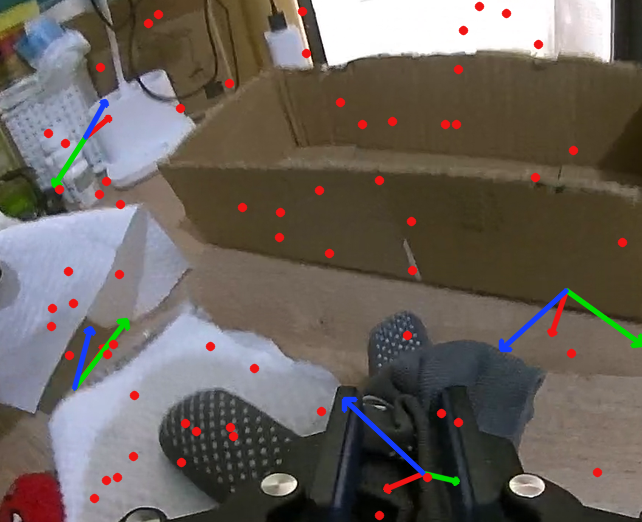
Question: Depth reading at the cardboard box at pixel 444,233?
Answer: 17.0 cm

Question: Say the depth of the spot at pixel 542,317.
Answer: 17.3 cm

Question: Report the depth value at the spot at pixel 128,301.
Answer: 24.1 cm

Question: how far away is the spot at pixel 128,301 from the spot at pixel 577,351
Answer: 22.7 cm

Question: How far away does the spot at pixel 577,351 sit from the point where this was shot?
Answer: 15.6 cm

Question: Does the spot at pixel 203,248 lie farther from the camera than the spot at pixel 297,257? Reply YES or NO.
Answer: YES

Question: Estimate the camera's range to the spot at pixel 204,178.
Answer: 22.2 cm

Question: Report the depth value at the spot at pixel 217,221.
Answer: 25.5 cm

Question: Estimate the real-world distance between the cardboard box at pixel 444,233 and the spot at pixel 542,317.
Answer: 5.7 cm

